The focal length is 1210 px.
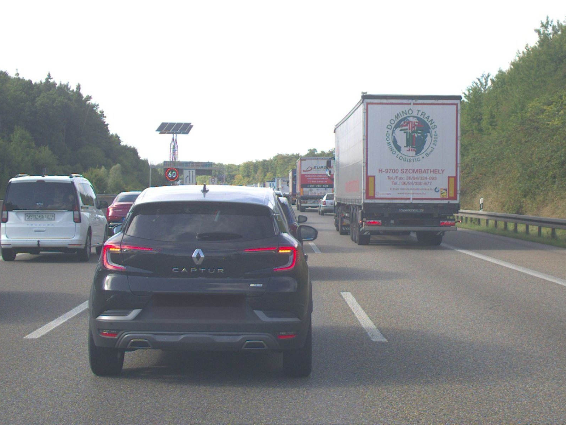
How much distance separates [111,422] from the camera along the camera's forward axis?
26.2 feet

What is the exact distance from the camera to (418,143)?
1225 inches

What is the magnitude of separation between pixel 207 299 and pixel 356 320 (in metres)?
5.58

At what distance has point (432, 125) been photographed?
3111 cm

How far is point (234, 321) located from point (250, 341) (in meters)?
0.26

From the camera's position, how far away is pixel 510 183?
6897 cm

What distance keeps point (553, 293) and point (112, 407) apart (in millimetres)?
11227

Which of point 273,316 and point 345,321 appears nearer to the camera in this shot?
point 273,316

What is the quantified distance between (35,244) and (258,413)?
17.1m

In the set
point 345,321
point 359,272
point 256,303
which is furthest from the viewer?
point 359,272

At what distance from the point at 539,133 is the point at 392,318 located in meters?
62.5

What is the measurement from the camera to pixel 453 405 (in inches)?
344

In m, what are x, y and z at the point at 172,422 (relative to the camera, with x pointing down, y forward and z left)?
(1.37, 7.99, 0.73)

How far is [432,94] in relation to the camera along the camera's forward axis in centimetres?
3107

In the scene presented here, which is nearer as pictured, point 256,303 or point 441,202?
point 256,303

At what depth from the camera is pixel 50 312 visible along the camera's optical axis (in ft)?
48.9

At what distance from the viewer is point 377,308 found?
15.8 meters

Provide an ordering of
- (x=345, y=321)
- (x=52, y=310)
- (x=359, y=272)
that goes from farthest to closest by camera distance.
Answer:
(x=359, y=272), (x=52, y=310), (x=345, y=321)

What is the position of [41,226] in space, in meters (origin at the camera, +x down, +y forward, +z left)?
(0.29, 24.87, 4.94)

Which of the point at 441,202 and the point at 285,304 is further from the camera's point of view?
the point at 441,202

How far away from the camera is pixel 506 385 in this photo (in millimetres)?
9788

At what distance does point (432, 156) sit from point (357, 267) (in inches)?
300

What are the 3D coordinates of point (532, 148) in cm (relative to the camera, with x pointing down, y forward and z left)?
(-369, 7094, -1463)
